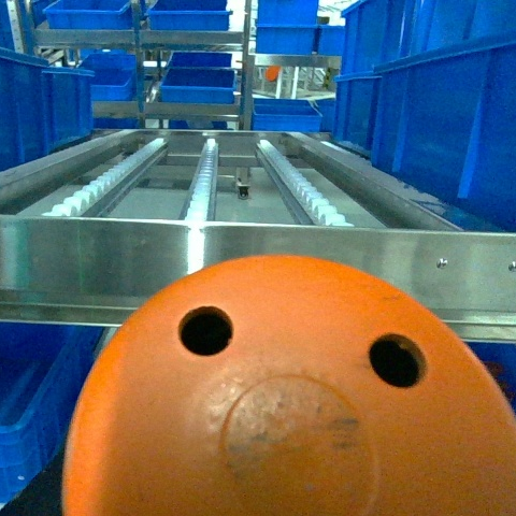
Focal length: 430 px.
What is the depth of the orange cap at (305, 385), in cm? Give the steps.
Physical size: about 6.6 cm
Edge pixels: (85, 385), (496, 385)
Apparent size = 496 - 85 = 411 px
Distance = focal length * physical size / apparent size = 430 * 6.6 / 411 = 6.9 cm
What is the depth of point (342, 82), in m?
1.045
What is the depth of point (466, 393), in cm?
6.5
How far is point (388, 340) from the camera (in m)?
0.073
